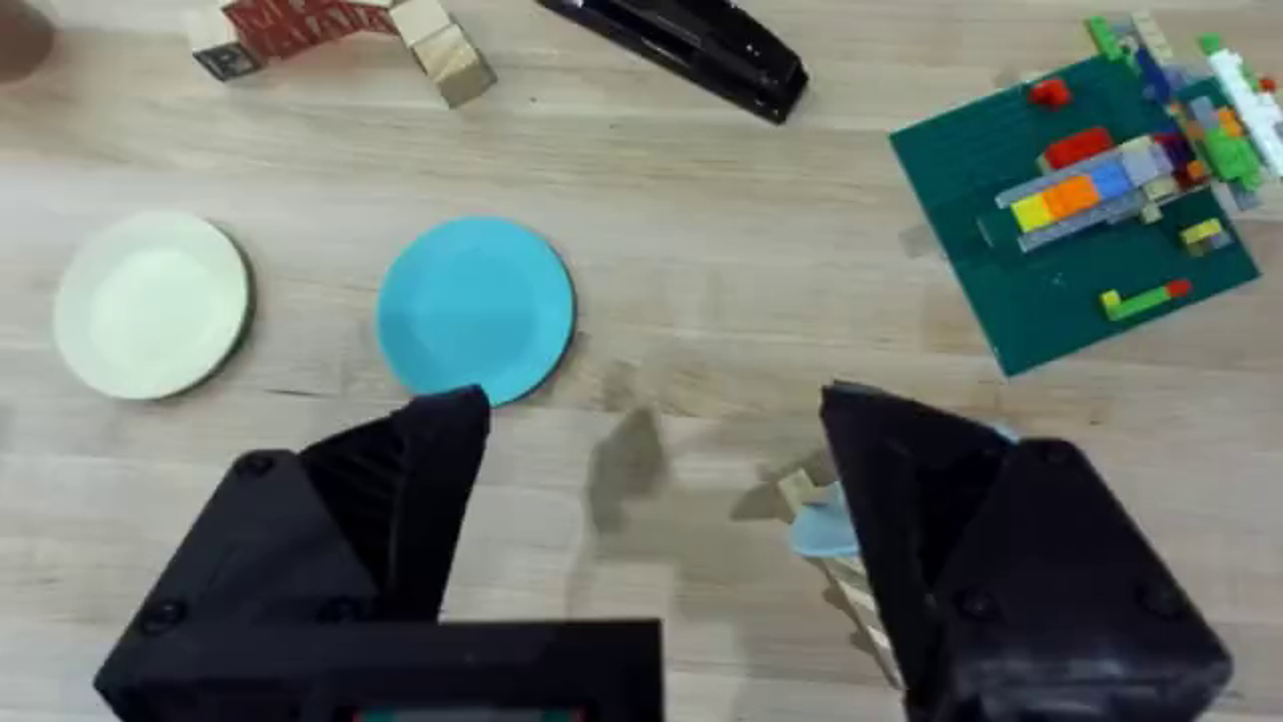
- measured depth of the black stapler near (696, 37): 0.429 m.
- the cream plate near (153, 291) aperture needed: 0.118 m.
- the cream plate near (153, 291) camera distance: 0.441 m.
- straight-line distance the blue plate near (478, 291) to the black stapler near (696, 37): 0.197 m.
